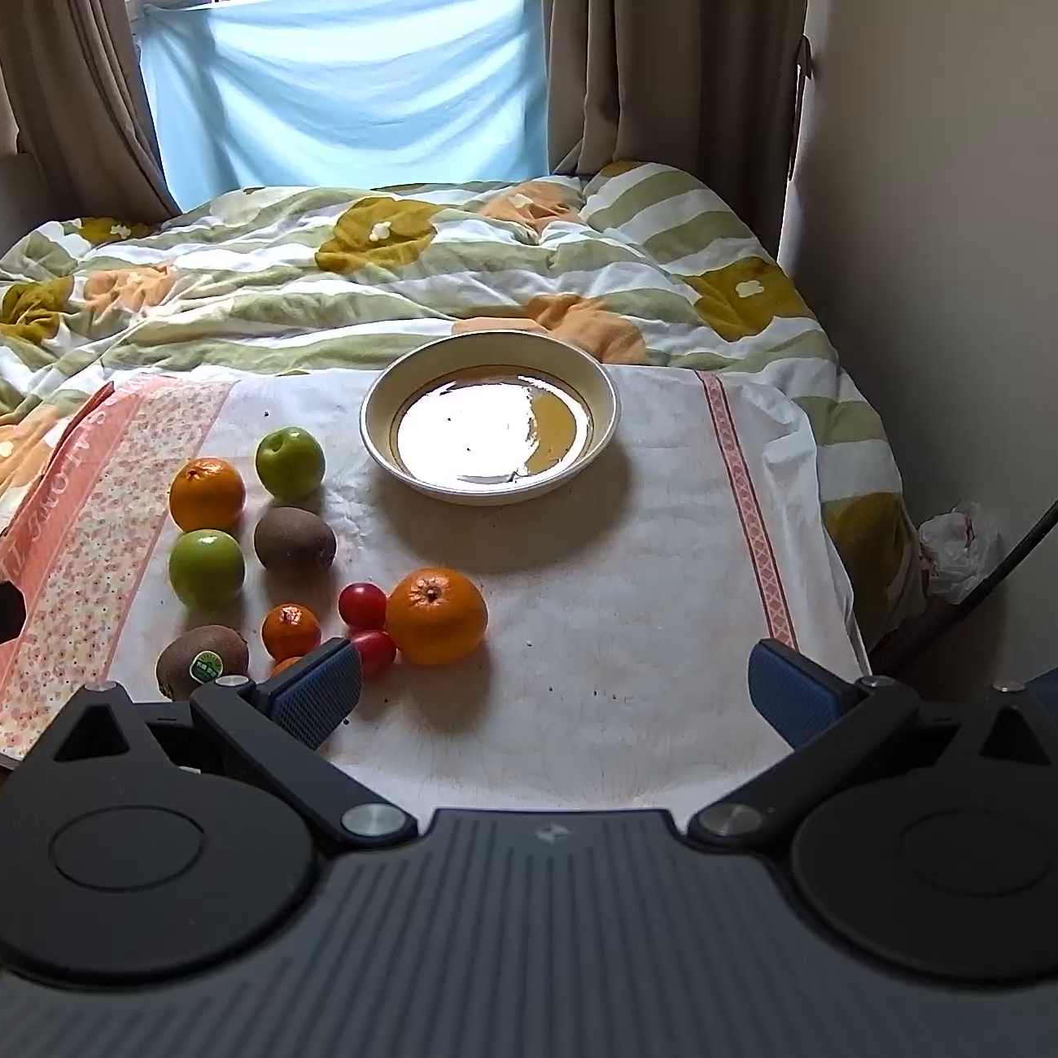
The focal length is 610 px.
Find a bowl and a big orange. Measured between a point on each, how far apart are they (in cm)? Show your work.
Bowl: at (484, 417), depth: about 48.7 cm
Big orange: at (435, 608), depth: about 32.7 cm
Gap across the image: about 12.7 cm
Depth gap = 48.7 - 32.7 = 16.0 cm
Straight-line distance = sqrt(gap across the image^2 + depth gap^2) = sqrt(12.7^2 + 16.0^2) = 20.4 cm
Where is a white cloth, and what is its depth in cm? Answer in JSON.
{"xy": [606, 692], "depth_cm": 33.9}
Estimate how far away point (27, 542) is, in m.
0.384
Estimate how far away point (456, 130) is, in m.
1.405
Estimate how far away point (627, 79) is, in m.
1.057
